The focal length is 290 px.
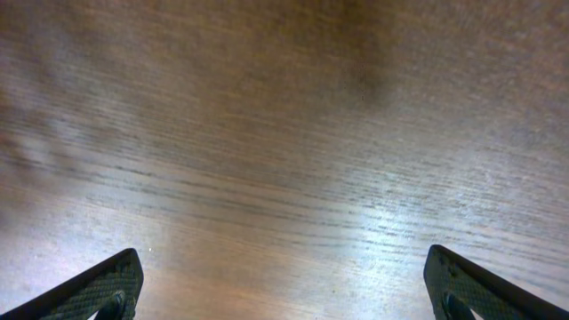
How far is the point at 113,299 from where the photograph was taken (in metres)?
0.080

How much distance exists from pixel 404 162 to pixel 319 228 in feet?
0.175

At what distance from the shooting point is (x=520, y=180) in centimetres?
12.4

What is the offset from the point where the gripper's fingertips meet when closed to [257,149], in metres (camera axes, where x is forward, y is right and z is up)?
(0.030, -0.011, 0.038)

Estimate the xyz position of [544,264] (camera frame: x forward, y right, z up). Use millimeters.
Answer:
(149, 135, -54)

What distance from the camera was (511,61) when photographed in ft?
0.325

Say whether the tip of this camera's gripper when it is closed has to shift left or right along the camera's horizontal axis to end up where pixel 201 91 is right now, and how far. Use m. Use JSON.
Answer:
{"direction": "left", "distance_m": 0.032}

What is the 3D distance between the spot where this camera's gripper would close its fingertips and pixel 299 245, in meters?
0.062

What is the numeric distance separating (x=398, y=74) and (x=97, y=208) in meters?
0.160

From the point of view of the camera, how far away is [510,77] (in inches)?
4.01

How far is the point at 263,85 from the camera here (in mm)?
110

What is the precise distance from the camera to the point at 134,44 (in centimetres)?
10.6

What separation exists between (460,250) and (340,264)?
0.205 feet

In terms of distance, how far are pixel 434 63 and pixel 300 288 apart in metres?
0.142

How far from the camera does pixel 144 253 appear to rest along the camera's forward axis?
17.0 cm

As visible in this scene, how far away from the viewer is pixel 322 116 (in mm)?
115

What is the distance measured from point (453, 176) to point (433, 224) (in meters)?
0.029

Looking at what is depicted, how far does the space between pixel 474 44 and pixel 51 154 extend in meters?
0.183

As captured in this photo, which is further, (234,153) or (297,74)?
(234,153)

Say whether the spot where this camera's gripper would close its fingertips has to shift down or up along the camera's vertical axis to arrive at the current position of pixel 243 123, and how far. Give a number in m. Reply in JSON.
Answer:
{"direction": "up", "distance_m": 0.049}

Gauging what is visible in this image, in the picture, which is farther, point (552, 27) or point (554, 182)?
point (554, 182)

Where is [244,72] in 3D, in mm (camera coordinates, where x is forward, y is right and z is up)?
(108, -16, 33)

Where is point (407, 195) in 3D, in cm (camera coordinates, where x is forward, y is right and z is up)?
(13.2, 5.6, -1.6)

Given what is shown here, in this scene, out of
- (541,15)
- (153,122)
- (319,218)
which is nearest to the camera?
(541,15)

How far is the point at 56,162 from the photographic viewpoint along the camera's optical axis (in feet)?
0.452

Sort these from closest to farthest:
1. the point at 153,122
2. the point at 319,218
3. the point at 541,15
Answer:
the point at 541,15 → the point at 153,122 → the point at 319,218

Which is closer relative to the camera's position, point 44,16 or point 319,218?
point 44,16
